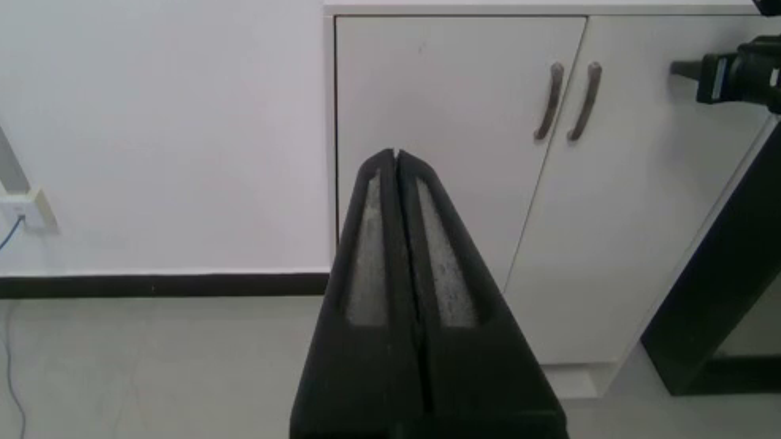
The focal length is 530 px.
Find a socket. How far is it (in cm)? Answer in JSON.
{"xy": [18, 205], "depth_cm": 96.4}
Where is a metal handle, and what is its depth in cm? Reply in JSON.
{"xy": [574, 133], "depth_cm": 58.9}
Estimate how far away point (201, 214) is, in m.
1.03
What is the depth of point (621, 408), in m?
1.02
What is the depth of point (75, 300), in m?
1.17
